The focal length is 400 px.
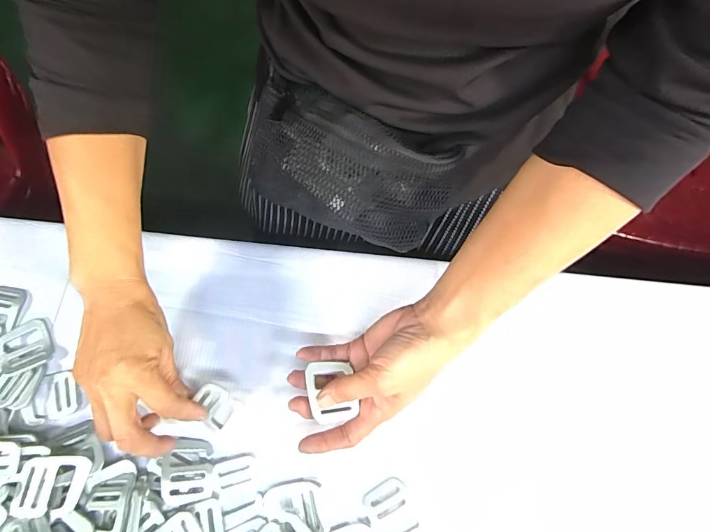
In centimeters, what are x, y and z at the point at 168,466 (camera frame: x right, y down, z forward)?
(-14.9, 15.8, 31.5)

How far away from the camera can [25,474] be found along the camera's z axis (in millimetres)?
288

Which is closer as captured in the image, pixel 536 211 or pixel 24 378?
pixel 536 211

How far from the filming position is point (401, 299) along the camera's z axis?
40.2 centimetres

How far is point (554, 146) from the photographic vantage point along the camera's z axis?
0.281 meters

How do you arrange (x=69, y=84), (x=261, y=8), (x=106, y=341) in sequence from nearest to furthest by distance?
1. (x=69, y=84)
2. (x=106, y=341)
3. (x=261, y=8)

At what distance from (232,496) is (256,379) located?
9.0 cm

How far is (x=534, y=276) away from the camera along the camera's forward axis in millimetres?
278

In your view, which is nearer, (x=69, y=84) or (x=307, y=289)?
(x=69, y=84)

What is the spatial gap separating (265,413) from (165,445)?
82 millimetres

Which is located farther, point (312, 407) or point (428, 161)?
point (312, 407)

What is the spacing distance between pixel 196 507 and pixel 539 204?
13.12 inches

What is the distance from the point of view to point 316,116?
294 mm

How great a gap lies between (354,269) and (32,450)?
307mm

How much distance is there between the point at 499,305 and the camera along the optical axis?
289mm

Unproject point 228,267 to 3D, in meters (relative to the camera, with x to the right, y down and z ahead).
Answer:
(-0.128, 0.001, 0.393)

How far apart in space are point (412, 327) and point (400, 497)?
14.5cm

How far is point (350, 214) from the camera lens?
31.1 centimetres

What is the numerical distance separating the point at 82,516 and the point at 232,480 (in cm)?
10.8

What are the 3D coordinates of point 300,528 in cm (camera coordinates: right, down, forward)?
(-4.3, 20.0, 31.8)

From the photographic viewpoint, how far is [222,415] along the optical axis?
338 millimetres

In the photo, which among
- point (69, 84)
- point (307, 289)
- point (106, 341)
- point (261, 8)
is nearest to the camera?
point (69, 84)

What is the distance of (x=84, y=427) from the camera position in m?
0.324
